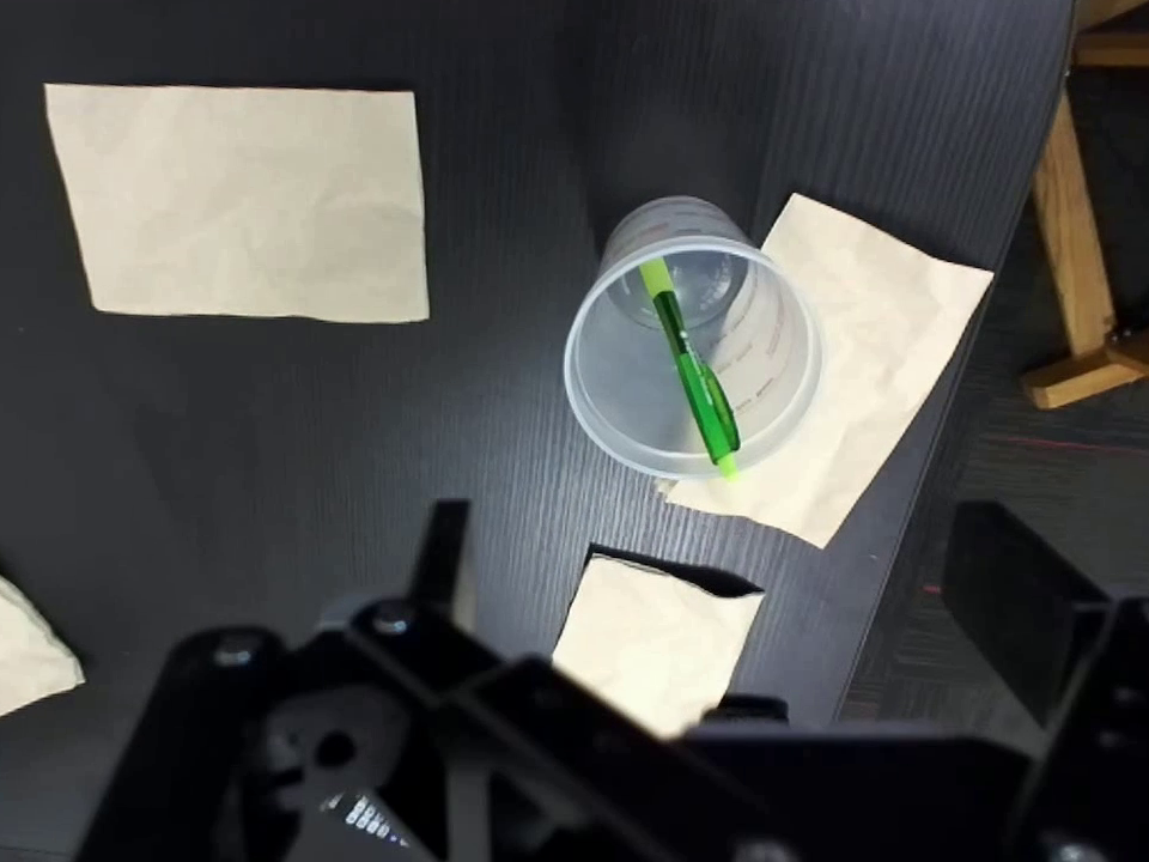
teleop here, will the tan paper sheet located at (x=244, y=189) fit between the pads at 0.2 meters open?
[A] Yes
[B] No
Answer: A
How long does the tan paper sheet located at (x=244, y=189) measure from end to end?
[A] 0.298 meters
[B] 0.167 meters
[C] 0.052 meters
[D] 0.093 meters
Answer: B
